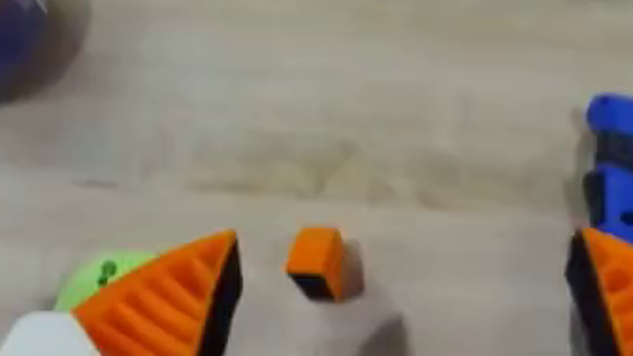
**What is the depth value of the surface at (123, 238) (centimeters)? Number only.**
46.9

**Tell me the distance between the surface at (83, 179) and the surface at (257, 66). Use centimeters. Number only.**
14.2

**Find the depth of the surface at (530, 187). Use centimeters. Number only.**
44.4

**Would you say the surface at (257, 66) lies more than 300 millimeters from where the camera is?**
yep

